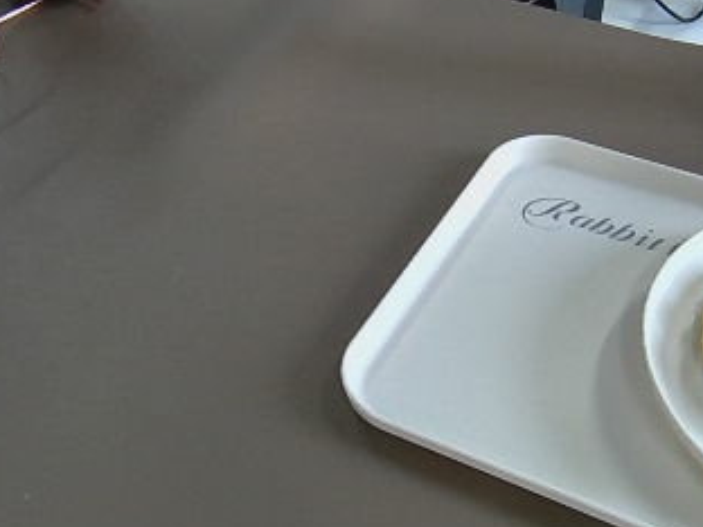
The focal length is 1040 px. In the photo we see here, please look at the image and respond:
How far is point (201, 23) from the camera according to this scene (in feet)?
2.285

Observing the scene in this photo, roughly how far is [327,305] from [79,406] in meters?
0.125

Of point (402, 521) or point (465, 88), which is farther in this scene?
point (465, 88)

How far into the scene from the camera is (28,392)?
47.5 cm

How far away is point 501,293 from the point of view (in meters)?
0.506

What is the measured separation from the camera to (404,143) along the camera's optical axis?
59.7cm

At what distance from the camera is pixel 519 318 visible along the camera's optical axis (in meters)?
0.493

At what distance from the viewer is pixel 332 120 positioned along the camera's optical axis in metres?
0.616

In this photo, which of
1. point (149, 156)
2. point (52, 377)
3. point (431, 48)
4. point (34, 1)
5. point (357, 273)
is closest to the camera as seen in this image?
point (52, 377)

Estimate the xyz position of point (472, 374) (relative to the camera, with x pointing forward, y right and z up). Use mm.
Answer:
(470, 55, -51)

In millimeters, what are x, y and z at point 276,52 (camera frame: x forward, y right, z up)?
(669, -48, 133)

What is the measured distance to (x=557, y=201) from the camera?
55.4 cm

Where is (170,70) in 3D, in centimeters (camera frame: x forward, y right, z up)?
(65.9, -11.3, 12.0)

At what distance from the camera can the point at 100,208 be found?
0.566 meters

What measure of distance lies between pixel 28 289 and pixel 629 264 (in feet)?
0.985

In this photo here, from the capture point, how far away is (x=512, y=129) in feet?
1.981

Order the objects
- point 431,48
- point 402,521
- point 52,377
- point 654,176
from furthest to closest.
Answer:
1. point 431,48
2. point 654,176
3. point 52,377
4. point 402,521

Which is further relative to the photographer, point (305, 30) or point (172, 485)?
point (305, 30)

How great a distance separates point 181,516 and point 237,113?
278 millimetres

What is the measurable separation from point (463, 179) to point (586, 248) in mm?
84

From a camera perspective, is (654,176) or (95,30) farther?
(95,30)

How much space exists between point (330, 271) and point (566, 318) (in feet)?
0.392

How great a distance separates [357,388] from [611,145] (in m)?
0.228
